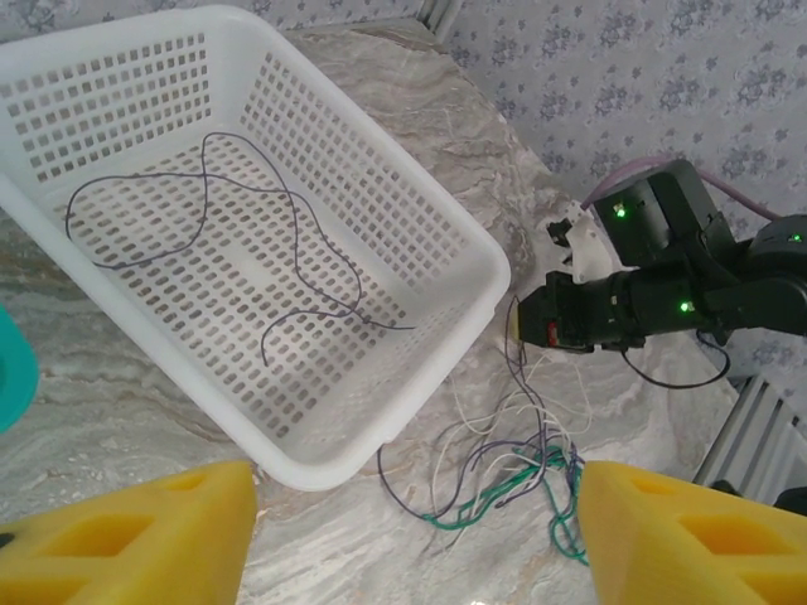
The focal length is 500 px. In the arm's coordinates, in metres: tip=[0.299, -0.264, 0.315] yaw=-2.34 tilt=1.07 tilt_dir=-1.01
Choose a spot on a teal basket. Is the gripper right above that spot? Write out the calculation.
Teal basket: pixel (18, 362)
Where the gripper would land: (234, 580)
Offset right in the image ≈ -0.131 m
Offset up in the image ≈ 0.083 m
Image right, in the arm's axes = (cos(yaw), sin(yaw)) = (cos(-2.34), sin(-2.34)) = (-0.696, -0.718)
Image up, in the arm's axes = (-sin(yaw), cos(yaw)) = (0.718, -0.696)
Move = offset right · image right + offset up · image up = -0.131 · (-0.696, -0.718) + 0.083 · (0.718, -0.696) = (0.151, 0.036) m
Goal = tip + move = (0.299, -0.264) + (0.151, 0.036) = (0.450, -0.228) m
Distance to move = √(0.151² + 0.036²) = 0.155 m
Lined up (within 0.02 m)? 0.155 ≥ 0.02, so no
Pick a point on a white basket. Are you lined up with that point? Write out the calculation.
White basket: pixel (119, 97)
Where the gripper would land: (234, 580)
Offset right in the image ≈ -0.160 m
Offset up in the image ≈ 0.324 m
Image right, in the arm's axes = (cos(yaw), sin(yaw)) = (cos(-2.34), sin(-2.34)) = (-0.696, -0.718)
Image up, in the arm's axes = (-sin(yaw), cos(yaw)) = (0.718, -0.696)
Move = offset right · image right + offset up · image up = -0.160 · (-0.696, -0.718) + 0.324 · (0.718, -0.696) = (0.344, -0.111) m
Goal = tip + move = (0.299, -0.264) + (0.344, -0.111) = (0.643, -0.375) m
Distance to move = √(0.344² + (-0.111)²) = 0.361 m
Lined up (within 0.02 m)? 0.361 ≥ 0.02, so no
